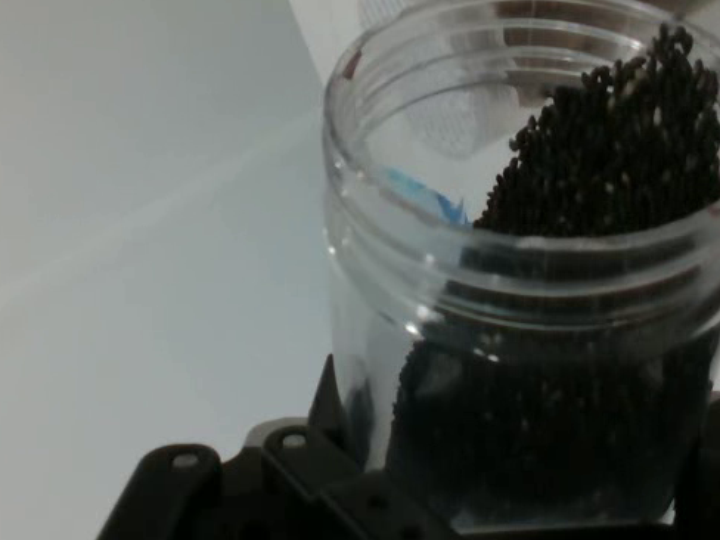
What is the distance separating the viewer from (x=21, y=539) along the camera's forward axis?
0.734 m

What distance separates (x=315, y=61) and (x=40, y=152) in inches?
11.05

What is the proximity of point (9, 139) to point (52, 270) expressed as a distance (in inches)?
5.58

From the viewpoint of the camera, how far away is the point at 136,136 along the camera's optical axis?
0.928m

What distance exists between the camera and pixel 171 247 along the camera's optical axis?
99.7cm

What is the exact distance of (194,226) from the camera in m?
1.013

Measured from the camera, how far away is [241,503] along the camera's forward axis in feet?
0.429

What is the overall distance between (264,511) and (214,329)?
769 millimetres

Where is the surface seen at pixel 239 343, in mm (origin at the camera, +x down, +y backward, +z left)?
(72, -869, 118)

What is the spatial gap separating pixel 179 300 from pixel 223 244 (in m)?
0.094

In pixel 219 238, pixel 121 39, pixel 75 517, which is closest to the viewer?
pixel 75 517

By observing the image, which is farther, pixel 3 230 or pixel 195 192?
pixel 195 192

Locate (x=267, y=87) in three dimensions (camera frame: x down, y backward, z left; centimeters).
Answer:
(-21.2, -103.7, 10.7)

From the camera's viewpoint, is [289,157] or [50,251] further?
[289,157]

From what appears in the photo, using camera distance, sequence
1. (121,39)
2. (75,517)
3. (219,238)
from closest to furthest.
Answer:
1. (75,517)
2. (121,39)
3. (219,238)

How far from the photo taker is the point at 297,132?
44.09 inches

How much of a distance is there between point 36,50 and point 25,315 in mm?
274

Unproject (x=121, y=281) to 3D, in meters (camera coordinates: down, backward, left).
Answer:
(0.012, -0.960, 0.258)

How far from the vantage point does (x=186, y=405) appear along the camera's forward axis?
2.688ft

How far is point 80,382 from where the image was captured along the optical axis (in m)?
0.848

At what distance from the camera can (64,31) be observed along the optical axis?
2.647ft

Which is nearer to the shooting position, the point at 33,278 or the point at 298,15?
the point at 298,15

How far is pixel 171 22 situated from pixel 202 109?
119 mm
